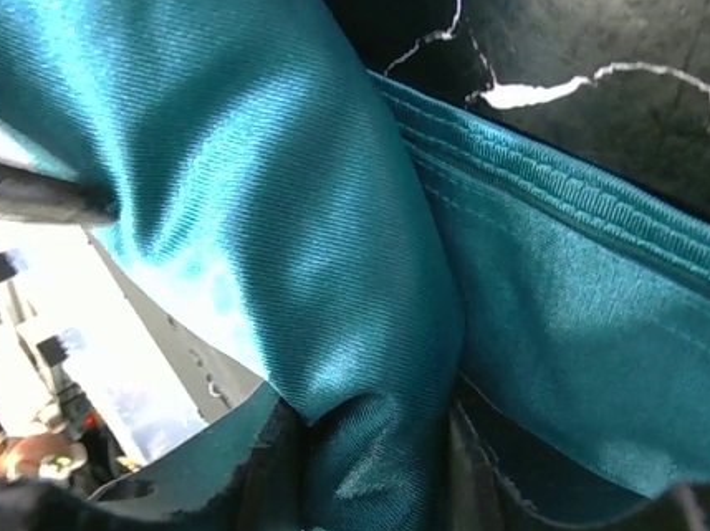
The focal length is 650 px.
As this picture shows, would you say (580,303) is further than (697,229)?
Yes

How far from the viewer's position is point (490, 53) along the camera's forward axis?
0.101 metres

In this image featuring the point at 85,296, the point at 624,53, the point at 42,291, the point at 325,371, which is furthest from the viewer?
the point at 42,291

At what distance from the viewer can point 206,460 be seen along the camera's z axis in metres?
0.084

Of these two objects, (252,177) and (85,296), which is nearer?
(252,177)

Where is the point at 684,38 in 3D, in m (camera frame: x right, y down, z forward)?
(0.040, -0.028, 0.078)

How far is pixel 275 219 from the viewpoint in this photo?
3.93 inches

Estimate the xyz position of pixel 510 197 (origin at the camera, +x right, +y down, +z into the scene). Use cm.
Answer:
(2.6, -1.1, 11.0)

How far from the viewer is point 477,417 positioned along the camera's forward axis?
0.100 metres

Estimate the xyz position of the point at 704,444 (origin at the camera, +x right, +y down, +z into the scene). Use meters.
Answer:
(0.055, 0.028, 0.099)

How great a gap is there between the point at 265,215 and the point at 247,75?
0.069ft

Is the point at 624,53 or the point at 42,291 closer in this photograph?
the point at 624,53

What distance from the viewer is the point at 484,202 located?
0.114 metres

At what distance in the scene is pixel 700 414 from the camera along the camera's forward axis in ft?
0.320

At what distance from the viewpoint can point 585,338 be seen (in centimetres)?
11.0

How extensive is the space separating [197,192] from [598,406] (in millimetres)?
78

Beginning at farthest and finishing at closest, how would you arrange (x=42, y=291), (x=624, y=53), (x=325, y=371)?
(x=42, y=291) > (x=325, y=371) > (x=624, y=53)

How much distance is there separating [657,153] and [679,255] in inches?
0.59

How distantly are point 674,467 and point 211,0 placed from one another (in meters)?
0.104

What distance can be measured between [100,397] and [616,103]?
655 mm

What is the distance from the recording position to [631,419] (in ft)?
0.357

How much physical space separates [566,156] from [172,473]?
71mm

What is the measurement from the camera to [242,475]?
3.11 inches
